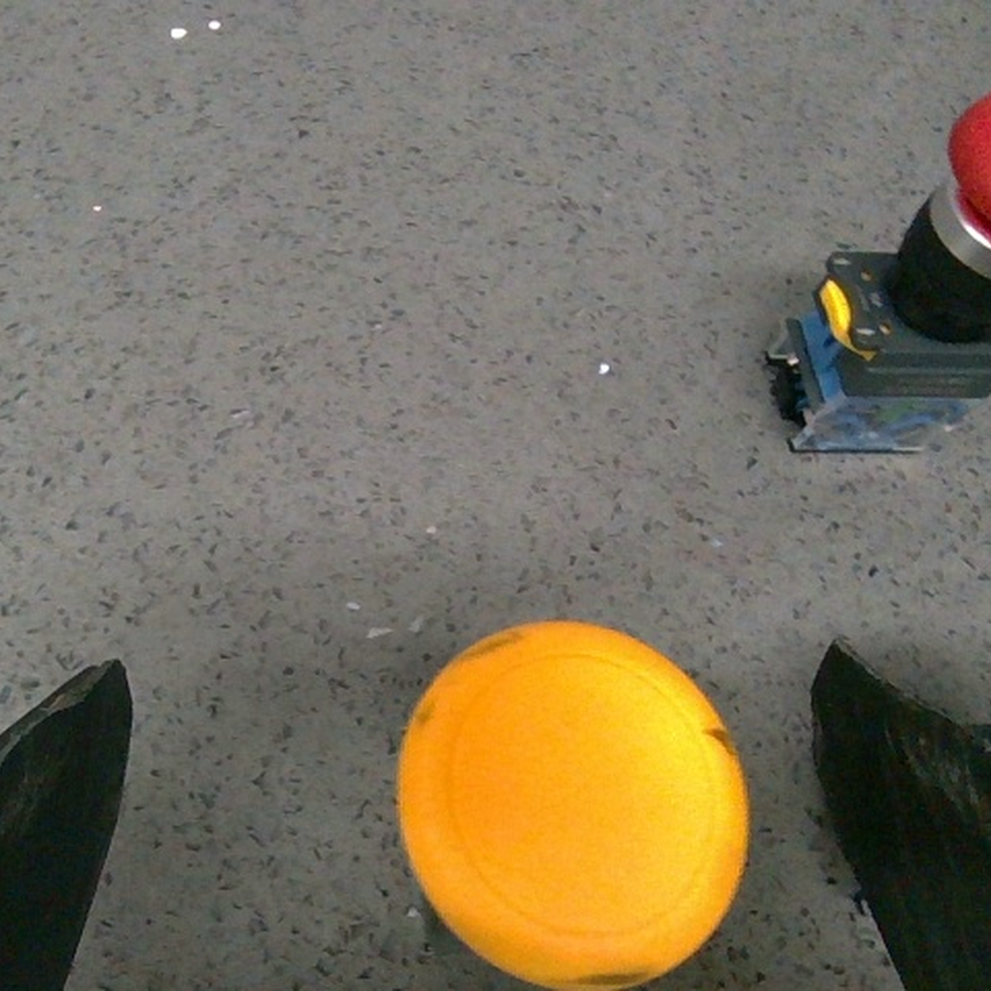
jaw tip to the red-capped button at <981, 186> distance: 11.9 cm.
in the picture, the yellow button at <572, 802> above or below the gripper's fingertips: Below.
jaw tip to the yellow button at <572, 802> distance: 2.4 cm.
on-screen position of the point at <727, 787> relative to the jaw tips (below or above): Below.
